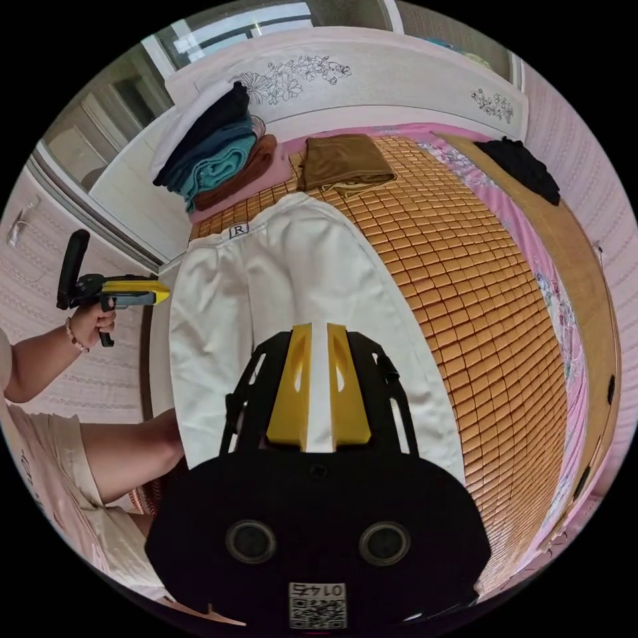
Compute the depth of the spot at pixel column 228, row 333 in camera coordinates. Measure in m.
0.32 m
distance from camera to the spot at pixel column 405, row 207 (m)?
0.35 m
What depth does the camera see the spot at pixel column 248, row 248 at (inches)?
14 in
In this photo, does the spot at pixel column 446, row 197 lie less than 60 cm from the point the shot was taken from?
yes
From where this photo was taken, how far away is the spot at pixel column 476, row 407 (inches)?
9 in
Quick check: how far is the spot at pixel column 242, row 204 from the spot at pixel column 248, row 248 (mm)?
196 mm
